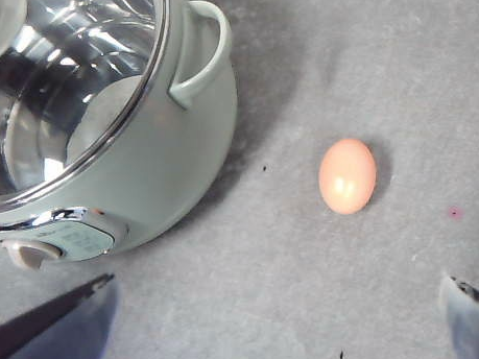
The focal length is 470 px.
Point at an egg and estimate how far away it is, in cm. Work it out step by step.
Pixel: (348, 171)
Edges: (347, 139), (347, 213)
Size in pixels = 213 - 139 = 74 px
Real size ≈ 5.6 cm
Depth = focal length * real size / size in pixels = 470 * 5.6 / 74 = 35.6 cm
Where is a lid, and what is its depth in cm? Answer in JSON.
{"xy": [55, 27], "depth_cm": 40.1}
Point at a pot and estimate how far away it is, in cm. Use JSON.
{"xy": [92, 121], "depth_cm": 44.3}
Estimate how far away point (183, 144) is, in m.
0.337
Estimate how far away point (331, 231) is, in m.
0.371
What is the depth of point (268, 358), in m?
0.351
